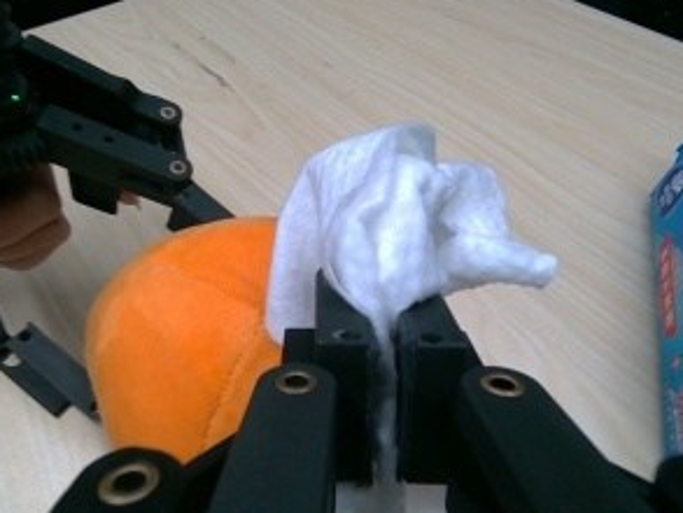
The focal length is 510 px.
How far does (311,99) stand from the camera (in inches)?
15.15

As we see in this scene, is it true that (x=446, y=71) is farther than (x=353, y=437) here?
Yes

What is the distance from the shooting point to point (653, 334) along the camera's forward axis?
0.254 metres

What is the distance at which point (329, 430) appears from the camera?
0.196ft

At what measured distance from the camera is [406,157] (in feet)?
0.331

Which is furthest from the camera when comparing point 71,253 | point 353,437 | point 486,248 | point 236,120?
point 236,120

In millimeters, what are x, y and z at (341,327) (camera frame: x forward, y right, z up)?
(80, 0, -11)

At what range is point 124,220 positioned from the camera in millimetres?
300

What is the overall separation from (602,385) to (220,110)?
0.993ft

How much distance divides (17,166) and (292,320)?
0.398 ft

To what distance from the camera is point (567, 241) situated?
0.963 feet

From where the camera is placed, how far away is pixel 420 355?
0.246 ft

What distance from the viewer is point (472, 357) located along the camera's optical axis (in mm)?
78

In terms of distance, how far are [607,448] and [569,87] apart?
28.5 cm

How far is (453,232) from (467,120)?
0.291 meters

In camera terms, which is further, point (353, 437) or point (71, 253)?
point (71, 253)

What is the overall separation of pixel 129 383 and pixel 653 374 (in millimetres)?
234

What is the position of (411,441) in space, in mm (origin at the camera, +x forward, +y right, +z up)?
(78, 11, -29)

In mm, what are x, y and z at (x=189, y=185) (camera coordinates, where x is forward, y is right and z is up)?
(172, -52, 24)

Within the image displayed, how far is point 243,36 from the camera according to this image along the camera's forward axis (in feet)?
1.473

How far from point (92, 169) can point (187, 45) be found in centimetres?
31.7

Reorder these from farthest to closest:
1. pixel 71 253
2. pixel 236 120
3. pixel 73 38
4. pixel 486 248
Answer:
pixel 73 38
pixel 236 120
pixel 71 253
pixel 486 248

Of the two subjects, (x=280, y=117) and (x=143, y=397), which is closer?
(x=143, y=397)
